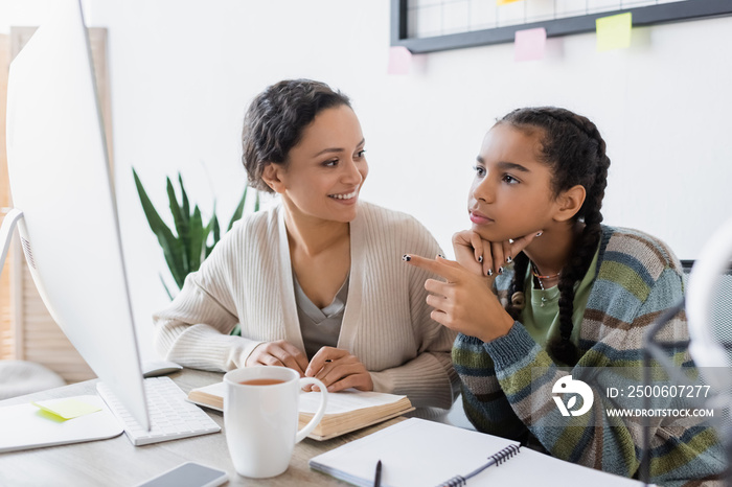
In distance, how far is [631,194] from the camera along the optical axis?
164cm

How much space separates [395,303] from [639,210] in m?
0.78

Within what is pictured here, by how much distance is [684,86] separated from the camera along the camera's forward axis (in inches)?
60.1

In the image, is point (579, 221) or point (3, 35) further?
point (3, 35)

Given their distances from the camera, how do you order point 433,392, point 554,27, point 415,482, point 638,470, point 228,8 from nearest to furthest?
point 415,482
point 638,470
point 433,392
point 554,27
point 228,8

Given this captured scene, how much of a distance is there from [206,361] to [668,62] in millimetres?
1341

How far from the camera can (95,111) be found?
1.73ft

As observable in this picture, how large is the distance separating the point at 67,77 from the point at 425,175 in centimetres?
154

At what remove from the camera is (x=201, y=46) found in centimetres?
269

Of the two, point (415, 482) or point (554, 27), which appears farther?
point (554, 27)

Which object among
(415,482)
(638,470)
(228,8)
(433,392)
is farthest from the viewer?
(228,8)

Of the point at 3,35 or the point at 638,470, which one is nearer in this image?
the point at 638,470

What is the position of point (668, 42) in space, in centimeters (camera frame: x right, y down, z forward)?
(77, -51, 153)

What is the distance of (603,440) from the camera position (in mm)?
945

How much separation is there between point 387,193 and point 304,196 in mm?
845

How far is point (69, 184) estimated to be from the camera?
24.0 inches

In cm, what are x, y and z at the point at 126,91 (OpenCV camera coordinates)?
(-119, -75, 299)

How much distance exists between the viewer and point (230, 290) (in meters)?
1.40

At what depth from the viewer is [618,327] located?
999 mm

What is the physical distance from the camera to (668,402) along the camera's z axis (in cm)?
100

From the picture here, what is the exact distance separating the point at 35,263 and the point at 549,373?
0.80 meters

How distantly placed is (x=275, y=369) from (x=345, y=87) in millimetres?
1590

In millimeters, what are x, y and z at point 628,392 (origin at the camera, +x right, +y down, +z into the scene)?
(431, 244, 989)
